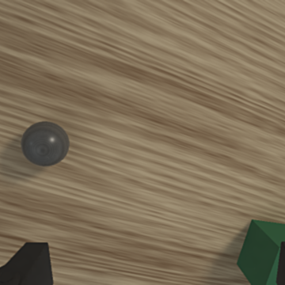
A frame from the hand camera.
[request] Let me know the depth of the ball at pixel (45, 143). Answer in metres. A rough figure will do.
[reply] Roughly 0.16 metres.
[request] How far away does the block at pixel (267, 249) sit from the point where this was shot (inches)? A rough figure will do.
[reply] 8 inches from the camera.
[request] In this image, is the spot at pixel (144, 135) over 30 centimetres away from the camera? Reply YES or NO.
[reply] NO
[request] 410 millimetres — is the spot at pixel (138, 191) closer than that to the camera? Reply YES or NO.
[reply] YES
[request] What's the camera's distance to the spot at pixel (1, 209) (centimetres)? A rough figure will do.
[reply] Roughly 20 centimetres.
